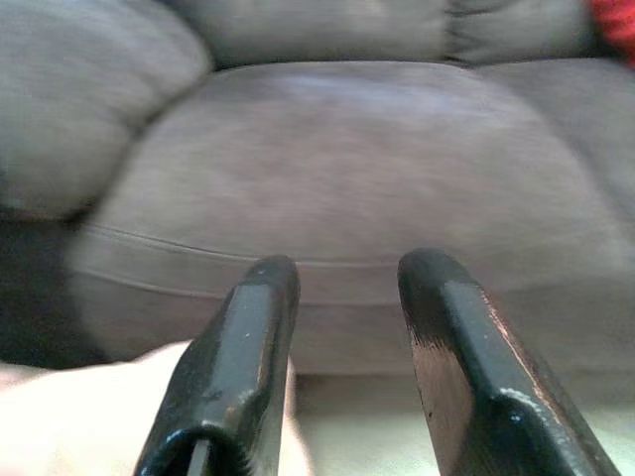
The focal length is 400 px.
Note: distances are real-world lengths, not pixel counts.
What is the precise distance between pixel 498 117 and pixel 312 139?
0.212 metres

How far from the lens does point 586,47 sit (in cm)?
77.1

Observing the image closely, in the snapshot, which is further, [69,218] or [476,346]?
[69,218]

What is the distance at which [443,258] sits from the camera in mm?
91

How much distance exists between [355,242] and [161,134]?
0.238 metres

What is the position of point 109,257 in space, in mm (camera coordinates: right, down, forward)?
(-175, 24, 338)

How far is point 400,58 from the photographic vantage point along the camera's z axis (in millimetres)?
773

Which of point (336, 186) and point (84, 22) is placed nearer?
point (336, 186)

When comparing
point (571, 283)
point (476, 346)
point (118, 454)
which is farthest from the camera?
point (571, 283)

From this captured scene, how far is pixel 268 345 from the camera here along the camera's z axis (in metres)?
0.062

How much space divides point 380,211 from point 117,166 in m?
0.241

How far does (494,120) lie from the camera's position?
0.432m

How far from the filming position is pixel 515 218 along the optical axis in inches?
13.99

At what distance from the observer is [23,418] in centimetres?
32.5

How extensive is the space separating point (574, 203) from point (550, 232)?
0.139 feet

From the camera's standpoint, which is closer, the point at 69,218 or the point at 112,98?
the point at 69,218

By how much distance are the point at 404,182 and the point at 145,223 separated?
0.229 metres

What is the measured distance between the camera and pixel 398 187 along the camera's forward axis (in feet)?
1.177

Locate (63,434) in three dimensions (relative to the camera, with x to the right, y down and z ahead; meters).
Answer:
(-0.203, 0.166, 0.319)

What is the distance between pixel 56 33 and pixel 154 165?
15.7 cm

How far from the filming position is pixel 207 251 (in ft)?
1.113

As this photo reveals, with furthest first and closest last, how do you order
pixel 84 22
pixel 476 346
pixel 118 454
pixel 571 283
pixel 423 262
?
pixel 84 22 → pixel 571 283 → pixel 118 454 → pixel 423 262 → pixel 476 346

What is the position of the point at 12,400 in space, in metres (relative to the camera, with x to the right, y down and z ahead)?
(-0.256, 0.145, 0.336)
